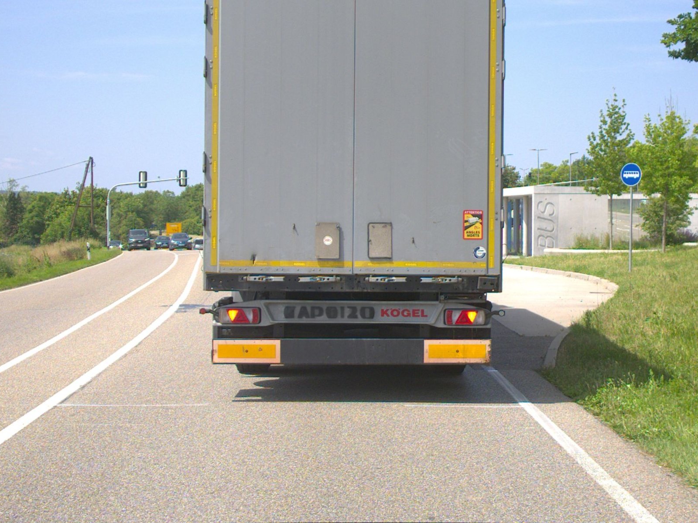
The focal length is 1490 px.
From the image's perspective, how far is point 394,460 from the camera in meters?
9.70

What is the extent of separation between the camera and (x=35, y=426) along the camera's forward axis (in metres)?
11.2

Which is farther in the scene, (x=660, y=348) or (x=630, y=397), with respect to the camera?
(x=660, y=348)

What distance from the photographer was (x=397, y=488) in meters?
8.67

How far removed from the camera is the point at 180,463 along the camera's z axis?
31.2ft

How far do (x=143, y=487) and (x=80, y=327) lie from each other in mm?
14151

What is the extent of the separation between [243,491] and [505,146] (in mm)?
4720

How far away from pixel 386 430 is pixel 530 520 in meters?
3.32

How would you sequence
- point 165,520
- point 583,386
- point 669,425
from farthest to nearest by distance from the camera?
point 583,386, point 669,425, point 165,520

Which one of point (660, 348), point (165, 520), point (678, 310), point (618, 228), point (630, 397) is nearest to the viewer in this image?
point (165, 520)

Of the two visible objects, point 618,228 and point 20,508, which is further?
point 618,228

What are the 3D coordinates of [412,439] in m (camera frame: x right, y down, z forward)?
(0.45, 1.27, 10.69)

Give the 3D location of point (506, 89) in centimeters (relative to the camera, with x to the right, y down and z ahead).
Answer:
(129, -141, 1226)

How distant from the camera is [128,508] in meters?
8.02

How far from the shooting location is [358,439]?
10.6 m

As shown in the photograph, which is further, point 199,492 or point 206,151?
point 206,151

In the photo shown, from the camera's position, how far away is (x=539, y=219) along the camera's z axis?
69.0 metres

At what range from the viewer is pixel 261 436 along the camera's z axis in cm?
1069

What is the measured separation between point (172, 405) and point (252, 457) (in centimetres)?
294

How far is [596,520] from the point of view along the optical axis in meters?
7.78

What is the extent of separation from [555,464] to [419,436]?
4.61 feet

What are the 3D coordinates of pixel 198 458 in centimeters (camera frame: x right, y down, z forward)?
(-97, 126, 965)

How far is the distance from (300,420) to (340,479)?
2739 mm
